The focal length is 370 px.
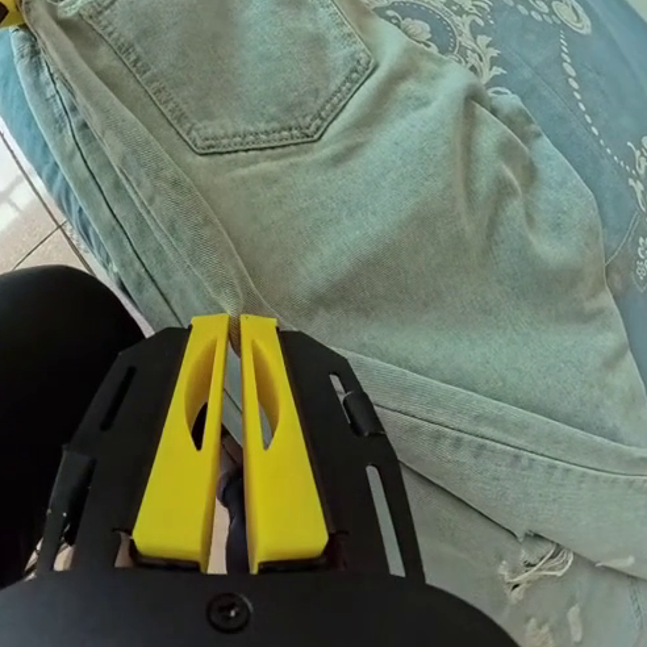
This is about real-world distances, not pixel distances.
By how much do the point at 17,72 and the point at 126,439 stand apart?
0.326m

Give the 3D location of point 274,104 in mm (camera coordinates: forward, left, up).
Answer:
(219, 26, 144)

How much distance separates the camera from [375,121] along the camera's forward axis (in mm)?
223

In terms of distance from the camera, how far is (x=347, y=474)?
0.246 ft

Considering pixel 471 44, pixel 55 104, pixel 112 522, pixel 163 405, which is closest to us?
pixel 112 522

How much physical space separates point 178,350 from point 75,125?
8.13 inches

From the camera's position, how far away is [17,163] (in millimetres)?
730

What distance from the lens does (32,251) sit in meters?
0.725

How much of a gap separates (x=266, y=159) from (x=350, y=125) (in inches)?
2.39

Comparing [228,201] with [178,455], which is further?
[228,201]

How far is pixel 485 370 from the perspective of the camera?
0.228 meters

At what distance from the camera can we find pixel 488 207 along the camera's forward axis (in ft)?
0.737

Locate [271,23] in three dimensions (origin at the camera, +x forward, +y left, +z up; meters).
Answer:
(0.220, 0.024, 0.221)

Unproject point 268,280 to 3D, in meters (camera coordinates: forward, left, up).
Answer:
(0.205, 0.030, 0.024)

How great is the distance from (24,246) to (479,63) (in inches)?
39.76

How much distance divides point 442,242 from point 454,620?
203mm

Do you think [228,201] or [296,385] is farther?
[228,201]

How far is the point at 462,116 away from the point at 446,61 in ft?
0.201

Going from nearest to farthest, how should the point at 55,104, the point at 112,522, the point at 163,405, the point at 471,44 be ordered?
the point at 112,522 < the point at 163,405 < the point at 55,104 < the point at 471,44

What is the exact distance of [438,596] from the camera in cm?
5.2

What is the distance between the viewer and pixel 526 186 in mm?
238

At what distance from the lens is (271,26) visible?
0.220 m

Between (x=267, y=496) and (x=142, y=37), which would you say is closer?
(x=267, y=496)
